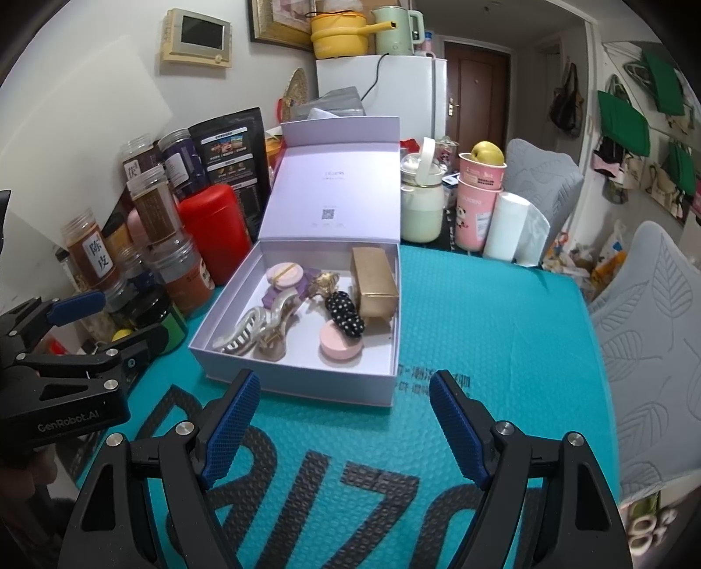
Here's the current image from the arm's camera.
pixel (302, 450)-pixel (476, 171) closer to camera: pixel (302, 450)
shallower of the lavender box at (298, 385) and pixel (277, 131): the lavender box at (298, 385)
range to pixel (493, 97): 2435 mm
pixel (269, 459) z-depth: 221 mm
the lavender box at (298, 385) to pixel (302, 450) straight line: 66 mm
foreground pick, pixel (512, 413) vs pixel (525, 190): pixel (512, 413)
